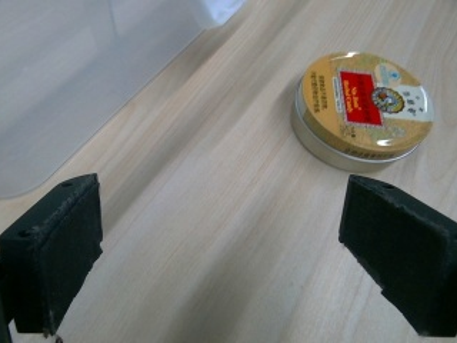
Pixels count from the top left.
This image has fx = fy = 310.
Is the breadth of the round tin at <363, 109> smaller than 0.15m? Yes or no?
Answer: yes
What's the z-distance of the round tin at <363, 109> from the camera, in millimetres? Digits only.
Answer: 163
